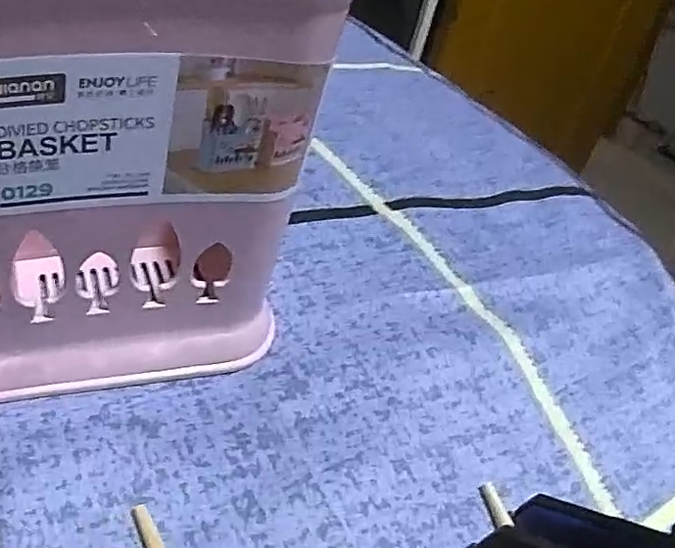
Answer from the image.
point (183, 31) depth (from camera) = 10.0 centimeters
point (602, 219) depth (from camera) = 31.3 centimeters
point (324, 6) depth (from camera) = 10.8 centimeters
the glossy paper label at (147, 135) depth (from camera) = 11.1 centimeters
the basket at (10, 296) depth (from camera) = 12.2 centimeters
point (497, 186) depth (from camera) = 29.9 centimeters
